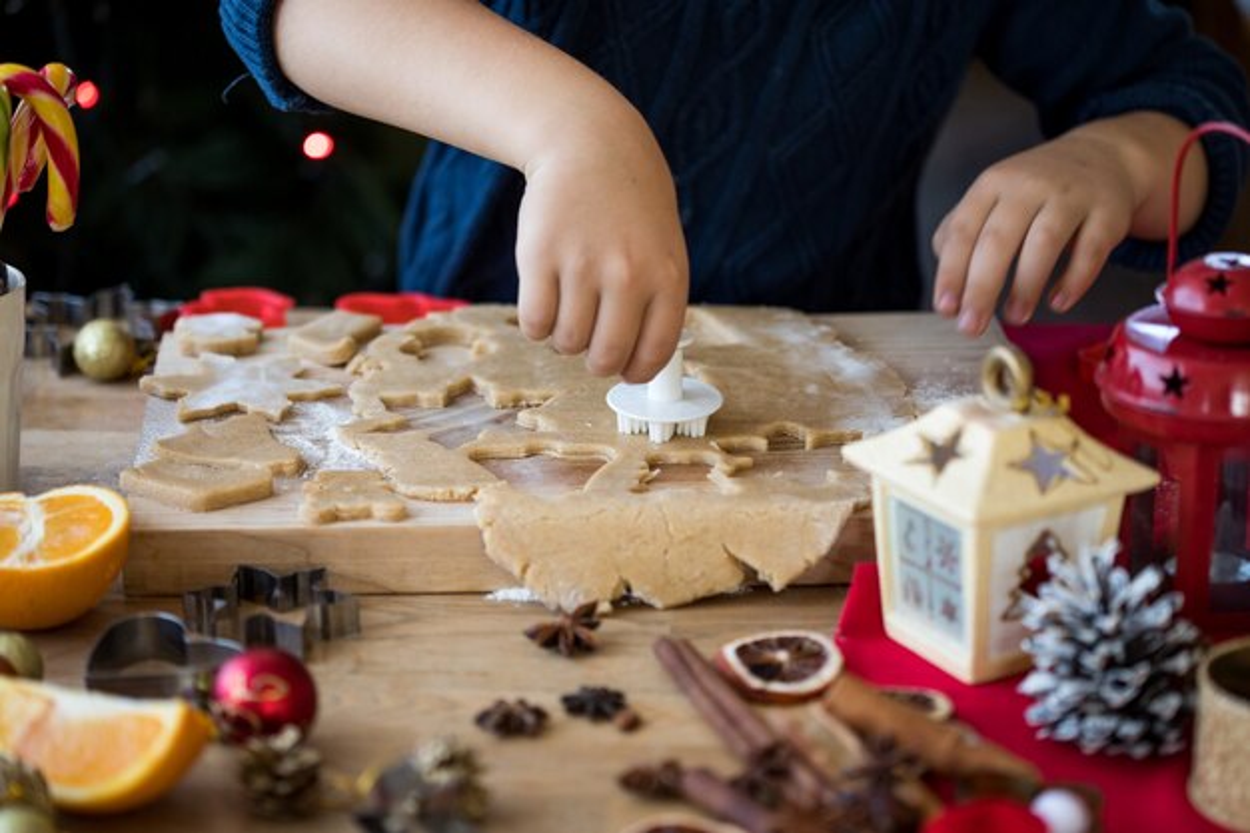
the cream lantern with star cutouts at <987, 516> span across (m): 0.08
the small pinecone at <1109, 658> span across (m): 0.05
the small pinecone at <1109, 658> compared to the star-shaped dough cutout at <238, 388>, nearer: small pinecone
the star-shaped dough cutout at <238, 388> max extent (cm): 8
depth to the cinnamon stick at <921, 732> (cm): 69
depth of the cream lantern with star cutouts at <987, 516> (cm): 71
